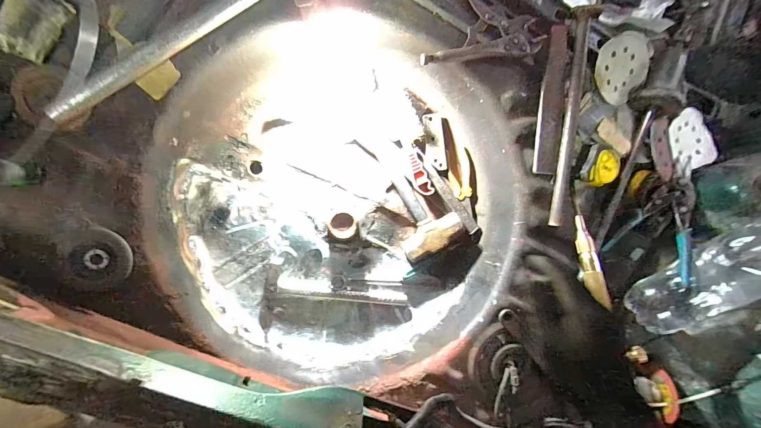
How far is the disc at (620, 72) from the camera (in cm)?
59.2
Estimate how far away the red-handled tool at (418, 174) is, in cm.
66.9
